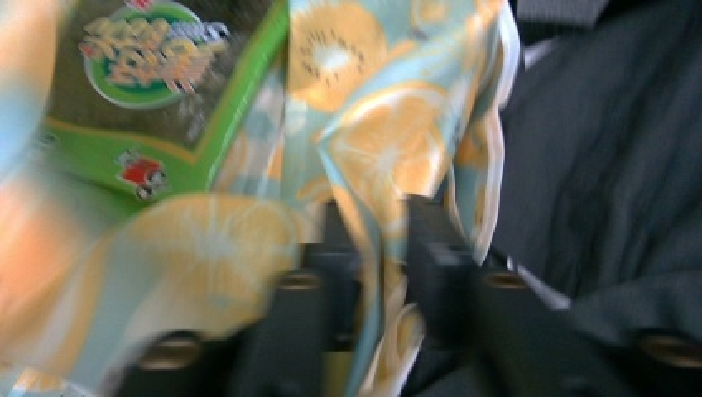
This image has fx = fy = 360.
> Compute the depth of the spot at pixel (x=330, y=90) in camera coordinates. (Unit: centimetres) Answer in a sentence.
The spot at pixel (x=330, y=90) has a depth from the camera of 13.8 cm.
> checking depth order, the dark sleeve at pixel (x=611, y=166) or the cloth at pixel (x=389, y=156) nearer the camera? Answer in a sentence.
Between the dark sleeve at pixel (x=611, y=166) and the cloth at pixel (x=389, y=156), the one closer to the camera is the cloth.
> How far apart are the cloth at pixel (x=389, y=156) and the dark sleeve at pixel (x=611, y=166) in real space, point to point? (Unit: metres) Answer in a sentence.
A string stretched from the cloth at pixel (x=389, y=156) to the dark sleeve at pixel (x=611, y=166) would measure 0.156 m.
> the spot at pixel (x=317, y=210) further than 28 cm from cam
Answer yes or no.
no
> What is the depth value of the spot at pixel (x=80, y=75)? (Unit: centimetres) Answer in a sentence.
In this image, the depth of the spot at pixel (x=80, y=75) is roughly 14.7 cm.
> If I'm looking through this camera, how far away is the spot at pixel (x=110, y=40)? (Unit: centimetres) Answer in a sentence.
From where the picture was taken, the spot at pixel (x=110, y=40) is about 15.1 cm away.
